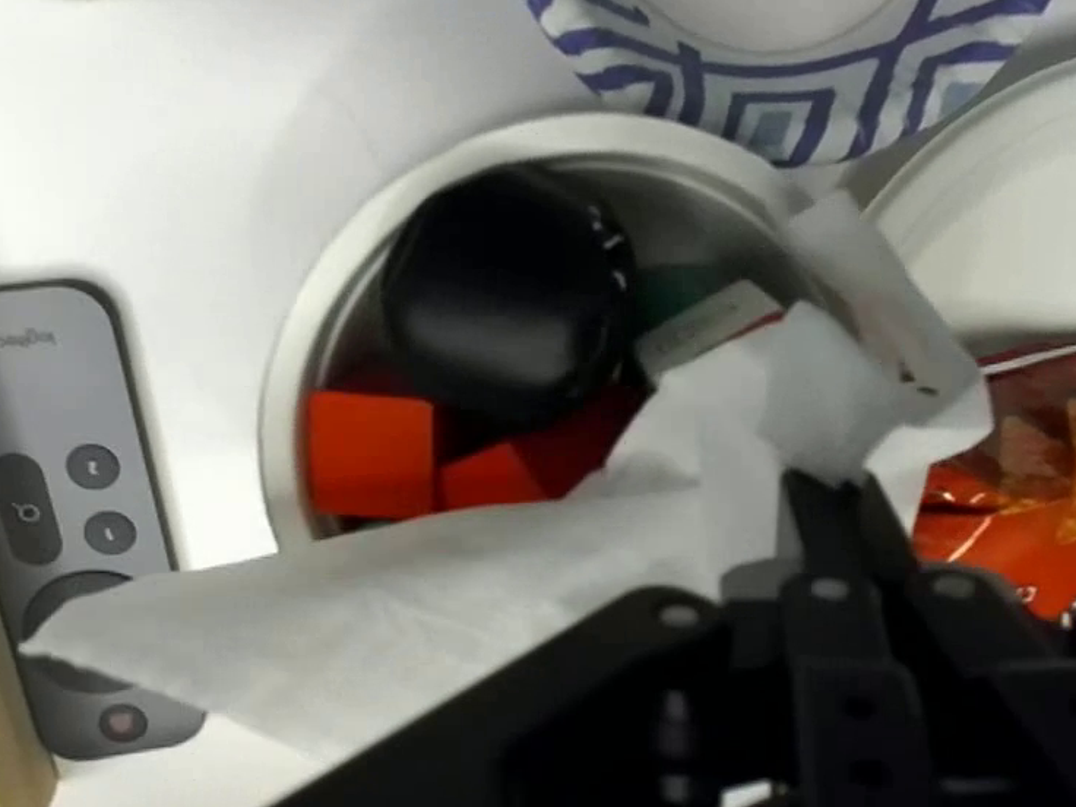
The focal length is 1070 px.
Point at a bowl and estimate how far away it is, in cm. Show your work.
Location: (796, 21)
Edges: (544, 30), (1031, 30)
Size in the image = 1031 - 544 = 487 px
True size ≈ 12.1 cm
Depth = focal length × true size / size in the image = 1070 × 12.1 / 487 = 26.6 cm
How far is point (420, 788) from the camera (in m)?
0.092
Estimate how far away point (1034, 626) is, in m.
0.123
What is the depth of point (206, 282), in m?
0.283
